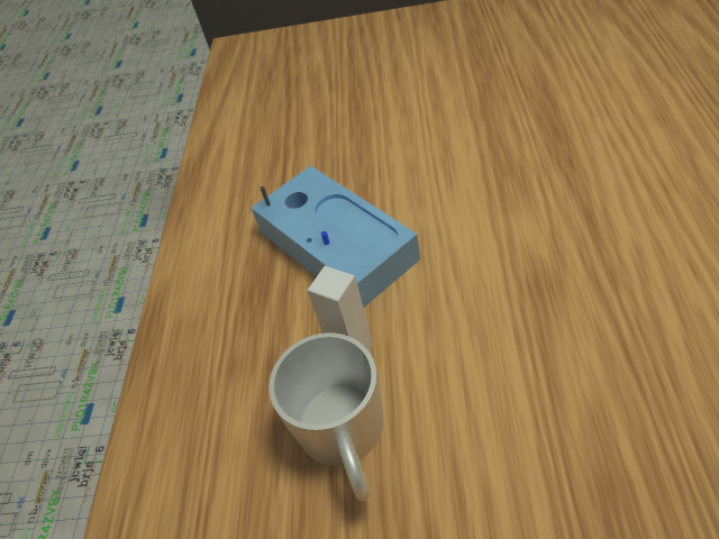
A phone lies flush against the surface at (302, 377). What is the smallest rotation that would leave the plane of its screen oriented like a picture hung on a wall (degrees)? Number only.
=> 3
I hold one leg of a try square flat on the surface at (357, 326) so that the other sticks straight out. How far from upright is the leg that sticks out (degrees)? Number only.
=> 90
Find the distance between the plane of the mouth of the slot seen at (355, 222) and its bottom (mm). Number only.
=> 5
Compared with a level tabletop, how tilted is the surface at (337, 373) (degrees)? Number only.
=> 86
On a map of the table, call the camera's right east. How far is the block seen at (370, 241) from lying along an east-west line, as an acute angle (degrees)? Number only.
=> 47
